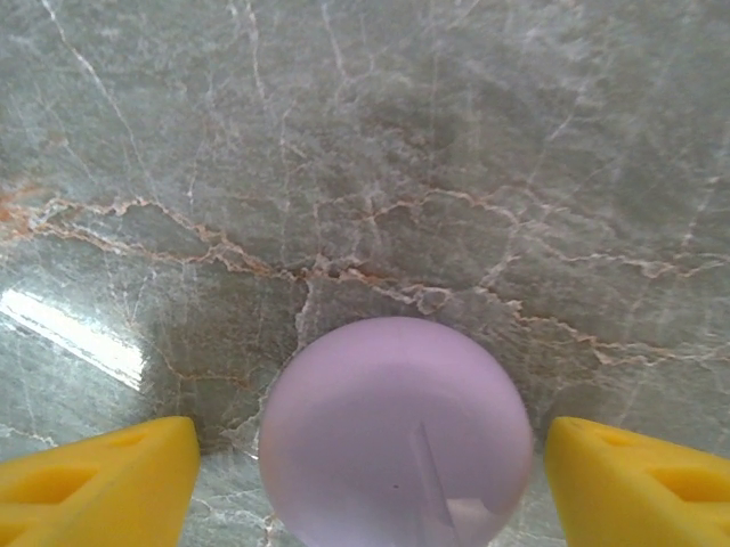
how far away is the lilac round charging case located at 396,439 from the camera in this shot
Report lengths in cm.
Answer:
7.5 cm.
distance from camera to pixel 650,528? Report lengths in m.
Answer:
0.060 m.
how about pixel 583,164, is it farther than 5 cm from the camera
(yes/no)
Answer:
Yes.
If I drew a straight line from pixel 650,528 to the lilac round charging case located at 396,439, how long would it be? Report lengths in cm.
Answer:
3.8 cm.
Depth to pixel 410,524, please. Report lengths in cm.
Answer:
7.7 cm.
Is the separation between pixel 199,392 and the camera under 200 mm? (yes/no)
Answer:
Yes.
